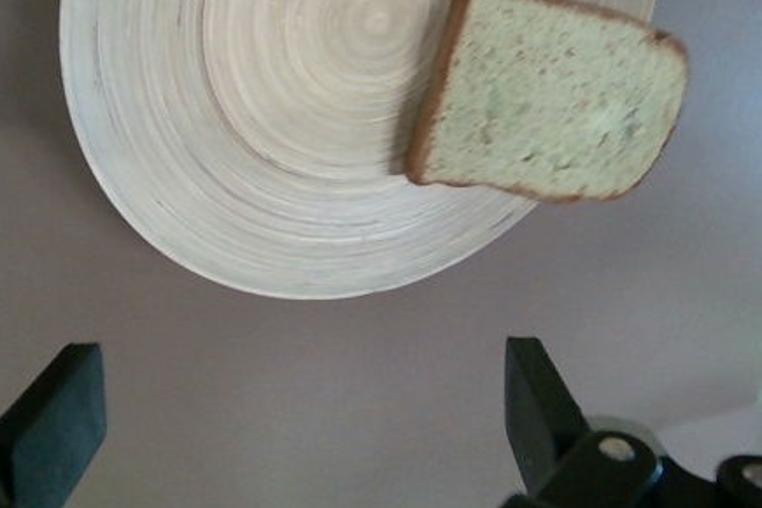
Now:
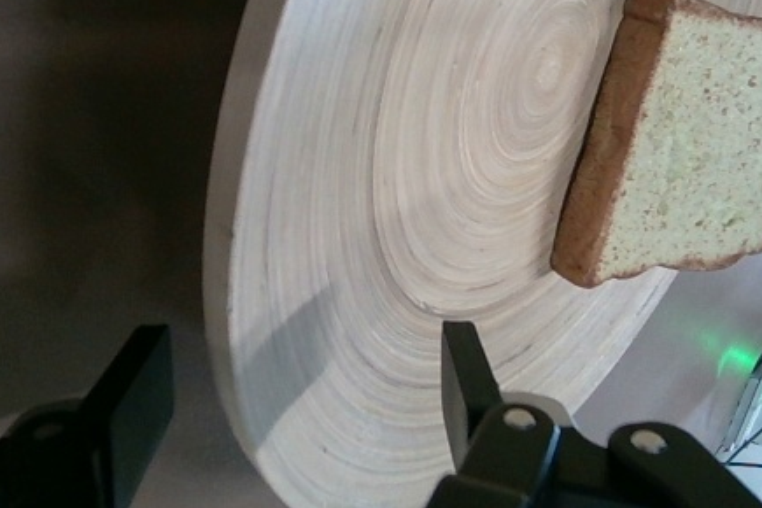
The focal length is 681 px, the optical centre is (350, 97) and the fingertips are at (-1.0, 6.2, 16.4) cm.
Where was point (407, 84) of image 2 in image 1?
[229, 5]
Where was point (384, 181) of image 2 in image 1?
[217, 62]
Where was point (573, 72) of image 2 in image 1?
[406, 25]
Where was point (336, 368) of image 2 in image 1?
[179, 166]
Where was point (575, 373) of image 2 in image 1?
[422, 254]
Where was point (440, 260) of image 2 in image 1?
[282, 130]
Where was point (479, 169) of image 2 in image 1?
[314, 77]
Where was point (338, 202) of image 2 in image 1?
[171, 63]
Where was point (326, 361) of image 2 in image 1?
[168, 158]
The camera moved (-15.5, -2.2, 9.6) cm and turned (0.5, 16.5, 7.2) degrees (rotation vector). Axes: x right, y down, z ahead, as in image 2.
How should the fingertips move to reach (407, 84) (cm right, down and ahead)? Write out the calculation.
In image 1: (229, 5)
Lens distortion: small
With the camera's turn undone = (229, 5) rotated by (-0.5, -16.5, -7.2) degrees = (-2, 33)
Disparity in x = -2 − 407 = -409 px
Pixels from centre = -2 − 350 = -352 px
Depth = (focal length × move right − pixels from centre × move ahead) / disparity = (681 × (-15.5) − (-352) × 9.6) / (-409) = (-10555.5 − (-3379.2)) / (-409) = -7176.3 / (-409) = 17.5 cm
Right of the camera = (x − centre x) × depth / focal length = (407 − 350) × 17.5 / 681 = 1.5 cm
Down from the camera = (y − centre y) × depth / focal length = (84 − 97) × 17.5 / 681 = -0.3 cm
From the fingertips = (right, down, depth) − fingertips = (1.5, -0.3, 17.5) − (-1.0, 6.2, 16.4) = (2.5, -6.5, 1.1) cm
Between the fingers? no
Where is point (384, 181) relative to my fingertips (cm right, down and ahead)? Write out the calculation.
In image 1: (217, 62)
Lens distortion: small
With the camera's turn undone = (217, 62) rotated by (-0.5, -16.5, -7.2) degrees = (-8, 97)
Disparity in x = -8 − 384 = -392 px
Pixels from centre = -8 − 350 = -358 px
Depth = (focal length × move right − pixels from centre × move ahead) / disparity = (681 × (-15.5) − (-358) × 9.6) / (-392) = (-10555.5 − (-3436.8)) / (-392) = -7118.7 / (-392) = 18.2 cm
Right of the camera = (x − centre x) × depth / focal length = (384 − 350) × 18.2 / 681 = 0.9 cm
Down from the camera = (y − centre y) × depth / focal length = (181 − 97) × 18.2 / 681 = 2.2 cm
From the fingertips = (right, down, depth) − fingertips = (0.9, 2.2, 18.2) − (-1.0, 6.2, 16.4) = (1.9, -4.0, 1.8) cm
Between the fingers? no
